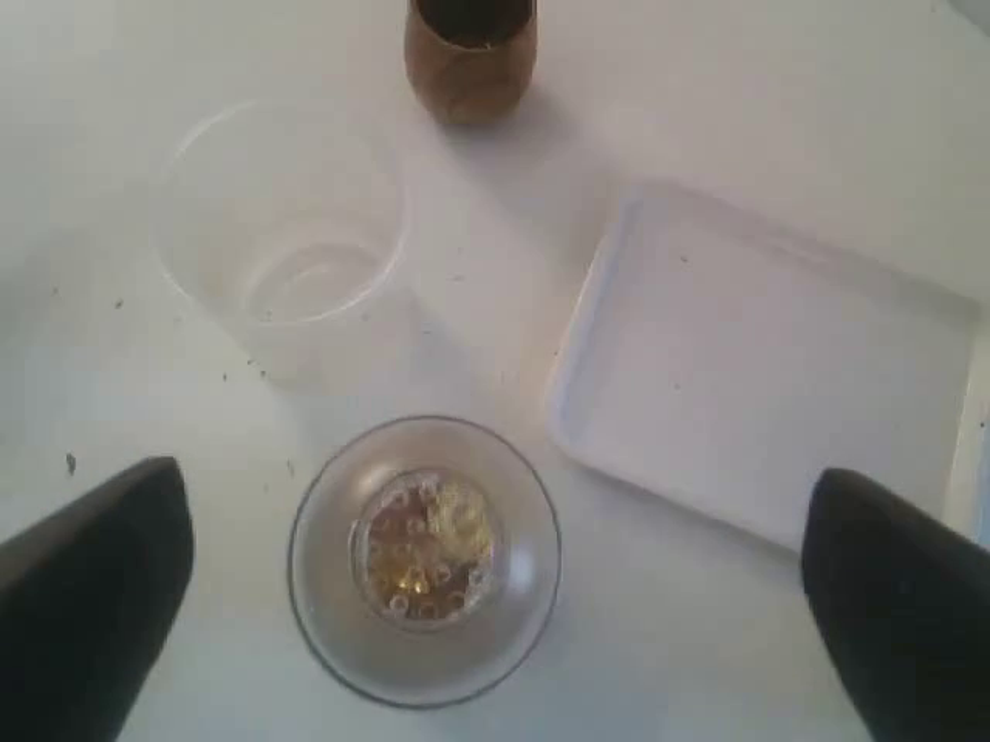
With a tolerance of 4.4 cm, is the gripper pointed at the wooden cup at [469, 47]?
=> No
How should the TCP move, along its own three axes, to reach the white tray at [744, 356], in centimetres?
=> It's 14.1 cm right, 8.4 cm down and 29.0 cm forward.
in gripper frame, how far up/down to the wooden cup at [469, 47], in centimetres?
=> In the gripper's frame, the vertical correction needed to align with the wooden cup at [469, 47] is 7.6 cm up.
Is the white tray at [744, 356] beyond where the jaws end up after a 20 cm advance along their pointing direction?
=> Yes
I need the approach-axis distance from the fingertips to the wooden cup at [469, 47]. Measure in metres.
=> Close to 0.326 m.
